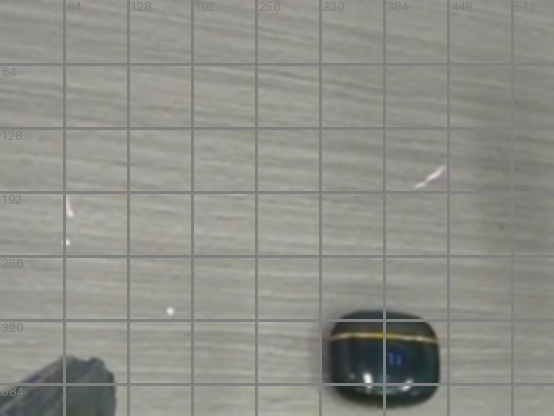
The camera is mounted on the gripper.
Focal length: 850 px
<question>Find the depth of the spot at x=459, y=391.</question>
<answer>403 mm.</answer>
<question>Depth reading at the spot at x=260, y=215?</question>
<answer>420 mm.</answer>
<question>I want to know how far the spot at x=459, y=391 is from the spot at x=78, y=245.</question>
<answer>191 mm.</answer>
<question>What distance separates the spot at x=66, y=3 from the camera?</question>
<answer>448 mm.</answer>
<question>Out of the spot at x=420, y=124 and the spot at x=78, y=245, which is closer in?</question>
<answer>The spot at x=78, y=245.</answer>
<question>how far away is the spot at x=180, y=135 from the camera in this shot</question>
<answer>429 mm.</answer>
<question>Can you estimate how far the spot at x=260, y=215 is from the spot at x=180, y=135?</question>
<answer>56 mm.</answer>
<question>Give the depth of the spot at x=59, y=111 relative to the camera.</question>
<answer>421 mm.</answer>
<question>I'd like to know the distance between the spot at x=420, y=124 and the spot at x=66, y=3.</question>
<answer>193 mm.</answer>
